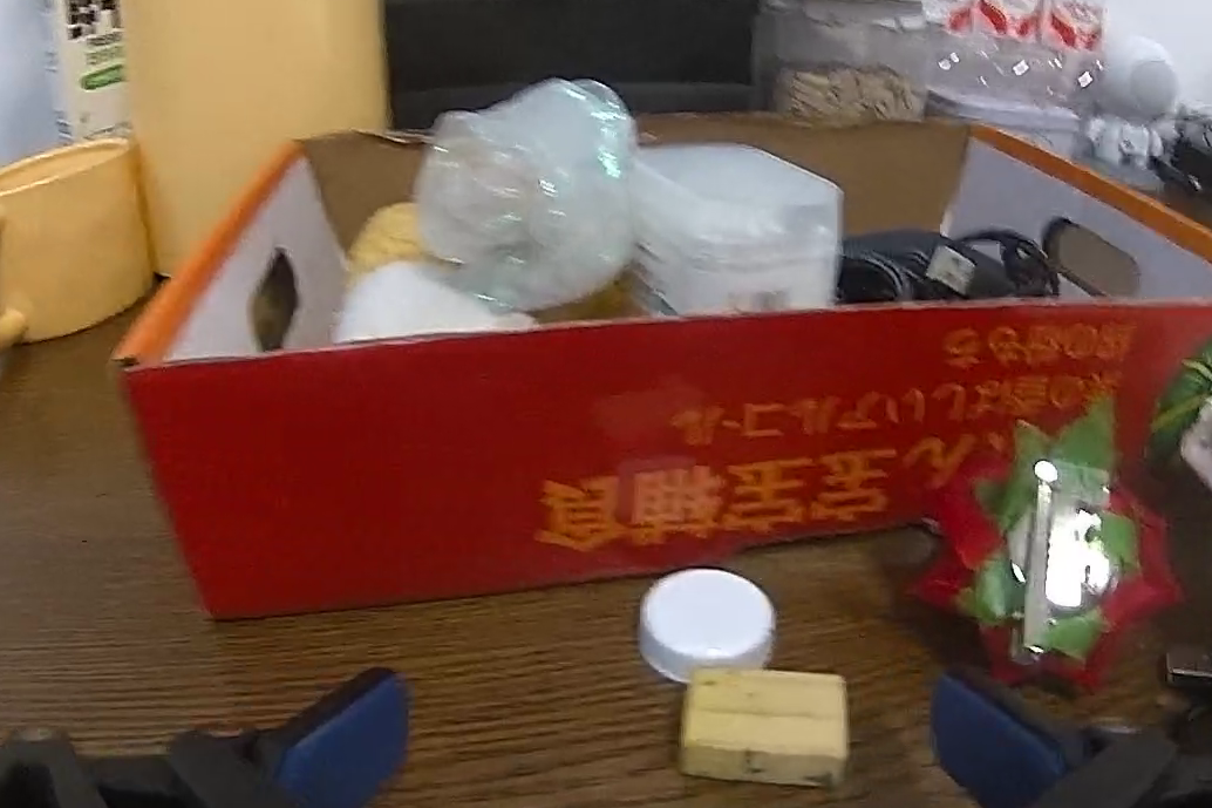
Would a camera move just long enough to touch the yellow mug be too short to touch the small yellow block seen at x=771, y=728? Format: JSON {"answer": "no"}
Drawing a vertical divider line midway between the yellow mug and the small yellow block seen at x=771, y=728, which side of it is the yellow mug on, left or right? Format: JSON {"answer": "left"}
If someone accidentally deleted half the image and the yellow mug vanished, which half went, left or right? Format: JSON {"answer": "left"}
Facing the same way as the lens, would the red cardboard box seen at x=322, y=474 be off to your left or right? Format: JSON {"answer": "left"}
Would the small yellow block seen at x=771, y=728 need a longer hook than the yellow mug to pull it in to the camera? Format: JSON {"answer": "no"}
